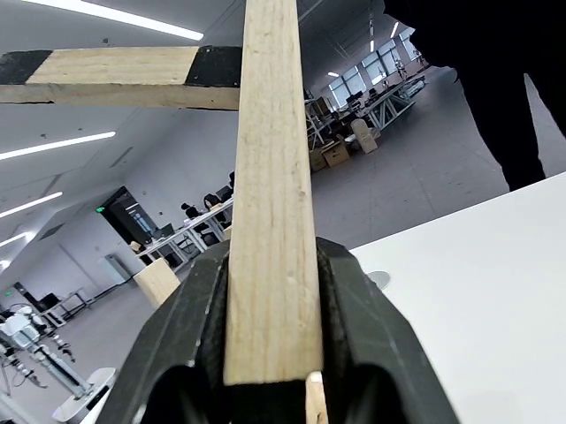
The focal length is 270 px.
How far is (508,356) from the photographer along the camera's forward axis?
241 mm

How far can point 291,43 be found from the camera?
101 mm

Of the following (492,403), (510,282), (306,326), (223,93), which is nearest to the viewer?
(306,326)

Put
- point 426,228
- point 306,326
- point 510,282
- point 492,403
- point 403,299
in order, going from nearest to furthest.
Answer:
point 306,326 < point 492,403 < point 510,282 < point 403,299 < point 426,228

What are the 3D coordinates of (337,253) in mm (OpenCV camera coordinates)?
(15, 6, 70)

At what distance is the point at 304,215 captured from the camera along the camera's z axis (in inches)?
2.87

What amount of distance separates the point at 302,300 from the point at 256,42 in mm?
97

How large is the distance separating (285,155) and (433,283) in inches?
14.31

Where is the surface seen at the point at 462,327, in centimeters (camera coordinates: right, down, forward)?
(19.7, 10.6, 29.0)

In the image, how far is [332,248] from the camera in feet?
0.239

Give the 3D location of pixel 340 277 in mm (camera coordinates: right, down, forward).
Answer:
(14, 11, 62)

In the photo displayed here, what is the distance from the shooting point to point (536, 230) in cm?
34.0

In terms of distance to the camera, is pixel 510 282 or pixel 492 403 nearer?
pixel 492 403

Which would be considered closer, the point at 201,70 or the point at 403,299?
the point at 201,70

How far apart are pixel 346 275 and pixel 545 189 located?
50.0cm

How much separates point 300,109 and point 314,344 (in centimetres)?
7.2

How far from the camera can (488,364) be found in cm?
24.5

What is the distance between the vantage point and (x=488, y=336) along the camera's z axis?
0.267 meters

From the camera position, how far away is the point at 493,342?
25.9cm

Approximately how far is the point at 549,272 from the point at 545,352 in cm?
10.2

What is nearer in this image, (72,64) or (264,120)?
(264,120)

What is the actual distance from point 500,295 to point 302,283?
13.16 inches

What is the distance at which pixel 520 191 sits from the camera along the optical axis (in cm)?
41.8
